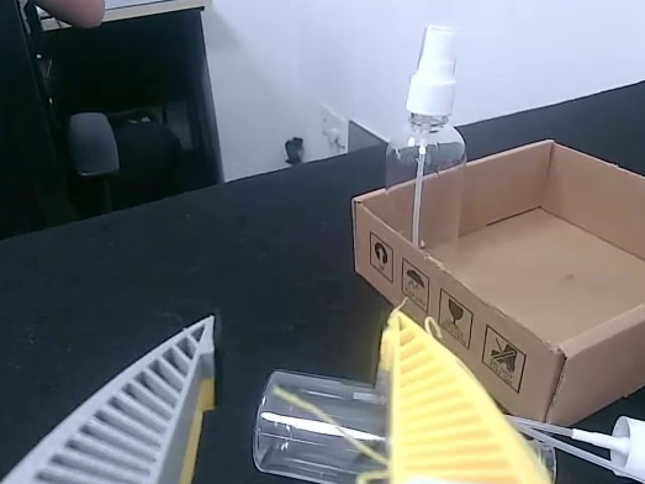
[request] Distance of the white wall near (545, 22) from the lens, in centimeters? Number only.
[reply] 86.8
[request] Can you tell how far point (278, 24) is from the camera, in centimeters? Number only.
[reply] 162.5
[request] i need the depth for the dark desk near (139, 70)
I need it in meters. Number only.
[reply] 1.592
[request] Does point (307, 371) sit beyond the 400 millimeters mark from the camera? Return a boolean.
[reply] False
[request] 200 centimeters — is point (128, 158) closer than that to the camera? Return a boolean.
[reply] True
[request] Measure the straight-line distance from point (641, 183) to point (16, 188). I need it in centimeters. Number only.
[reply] 63.9
